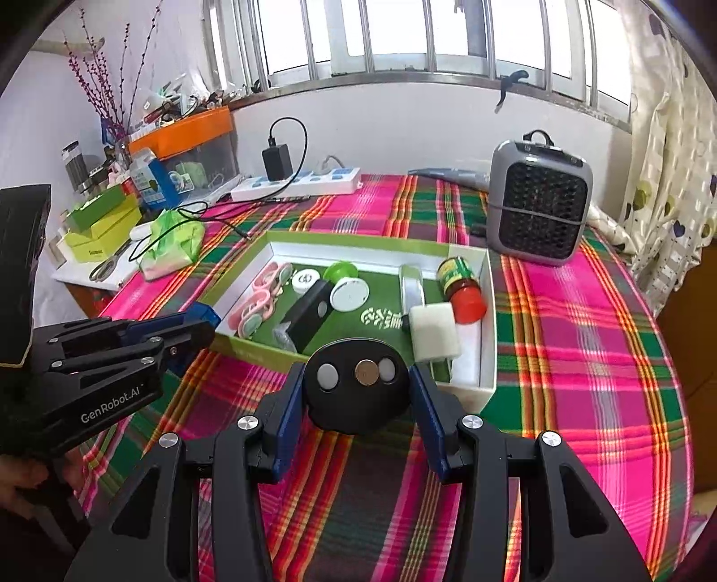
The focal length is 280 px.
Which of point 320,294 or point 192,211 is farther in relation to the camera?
point 192,211

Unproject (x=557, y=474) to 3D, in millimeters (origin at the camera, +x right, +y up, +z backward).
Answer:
(54, -47, -48)

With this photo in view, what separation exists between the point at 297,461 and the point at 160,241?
34.6 cm

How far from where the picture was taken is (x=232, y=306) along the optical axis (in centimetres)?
26.1

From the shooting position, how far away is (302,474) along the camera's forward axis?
14.7 cm

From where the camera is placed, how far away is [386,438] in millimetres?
161

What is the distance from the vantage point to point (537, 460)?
58 mm

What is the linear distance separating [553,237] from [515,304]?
9.2 cm

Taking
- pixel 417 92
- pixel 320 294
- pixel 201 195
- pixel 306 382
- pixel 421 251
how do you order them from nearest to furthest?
pixel 306 382, pixel 320 294, pixel 421 251, pixel 417 92, pixel 201 195

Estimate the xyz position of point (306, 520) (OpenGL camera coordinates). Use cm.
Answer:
(-3.0, -13.1, -12.4)

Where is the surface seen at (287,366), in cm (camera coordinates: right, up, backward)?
(-5.0, -4.7, -18.9)

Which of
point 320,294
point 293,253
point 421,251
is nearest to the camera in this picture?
point 320,294

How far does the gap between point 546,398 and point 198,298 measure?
0.356 meters

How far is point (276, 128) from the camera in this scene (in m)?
0.592

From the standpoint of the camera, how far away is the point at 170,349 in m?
0.124

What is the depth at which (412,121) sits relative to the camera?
521mm

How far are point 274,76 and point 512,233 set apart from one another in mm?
717

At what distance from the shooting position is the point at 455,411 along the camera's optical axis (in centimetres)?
8.3

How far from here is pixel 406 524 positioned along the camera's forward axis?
11.8 centimetres

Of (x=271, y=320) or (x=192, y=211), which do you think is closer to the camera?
(x=271, y=320)

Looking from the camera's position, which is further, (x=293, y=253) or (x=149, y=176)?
(x=149, y=176)

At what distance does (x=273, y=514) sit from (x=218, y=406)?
0.312 feet

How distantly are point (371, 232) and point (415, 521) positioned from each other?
0.991ft
